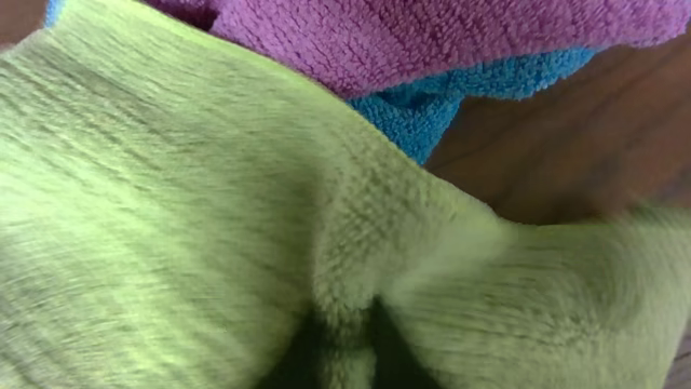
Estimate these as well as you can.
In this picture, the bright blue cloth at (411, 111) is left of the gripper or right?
right
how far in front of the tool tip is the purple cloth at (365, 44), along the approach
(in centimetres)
4.2 centimetres
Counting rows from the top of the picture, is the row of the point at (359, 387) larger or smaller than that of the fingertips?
larger
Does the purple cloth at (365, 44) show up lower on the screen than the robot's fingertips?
no
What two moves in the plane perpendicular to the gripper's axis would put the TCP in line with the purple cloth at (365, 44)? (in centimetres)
right 0.7 centimetres / up 6.8 centimetres
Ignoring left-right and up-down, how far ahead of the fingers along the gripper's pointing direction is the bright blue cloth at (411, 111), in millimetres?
57 millimetres
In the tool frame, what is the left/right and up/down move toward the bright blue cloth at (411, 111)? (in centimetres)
right 2.5 centimetres / up 4.5 centimetres
